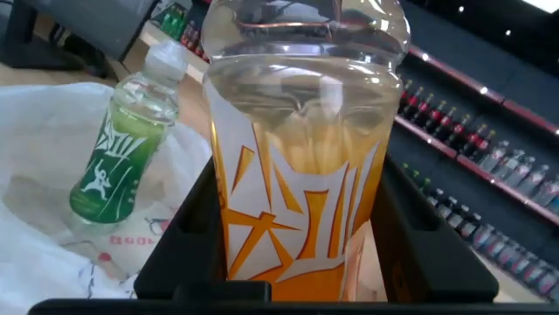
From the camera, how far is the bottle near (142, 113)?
279 millimeters
